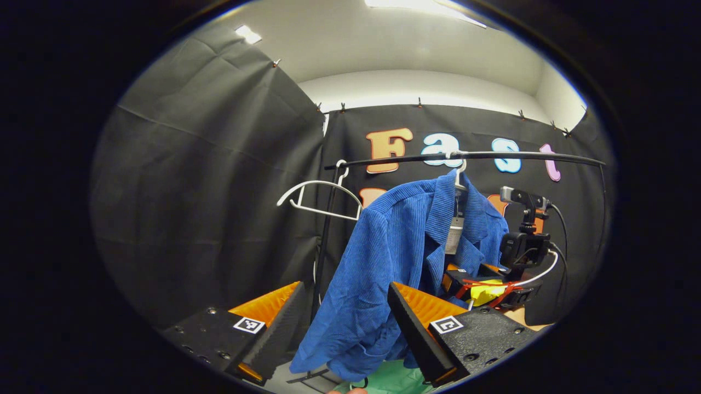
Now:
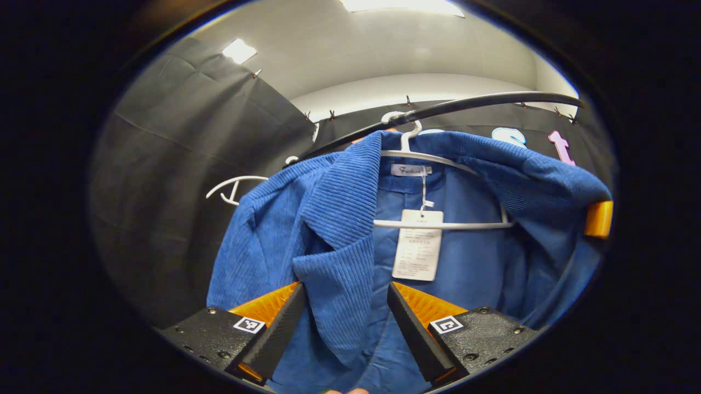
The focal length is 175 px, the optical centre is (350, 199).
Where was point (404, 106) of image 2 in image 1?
[416, 107]
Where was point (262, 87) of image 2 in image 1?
[280, 76]
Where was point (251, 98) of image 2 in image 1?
[271, 88]
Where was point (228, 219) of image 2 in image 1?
[256, 214]
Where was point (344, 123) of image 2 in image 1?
[355, 118]
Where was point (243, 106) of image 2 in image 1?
[264, 97]
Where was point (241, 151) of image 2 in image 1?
[265, 144]
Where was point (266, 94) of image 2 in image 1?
[284, 84]
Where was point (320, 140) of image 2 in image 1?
[331, 132]
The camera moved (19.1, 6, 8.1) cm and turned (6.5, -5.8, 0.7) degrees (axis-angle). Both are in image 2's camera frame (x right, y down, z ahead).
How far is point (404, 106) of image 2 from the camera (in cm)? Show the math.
Match in image 1: (416, 107)
Lens distortion: too large to triangulate
Depth ≈ 88.7 cm
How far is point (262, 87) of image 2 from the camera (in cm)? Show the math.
Match in image 1: (280, 76)
Lens distortion: too large to triangulate
Depth ≈ 70.2 cm
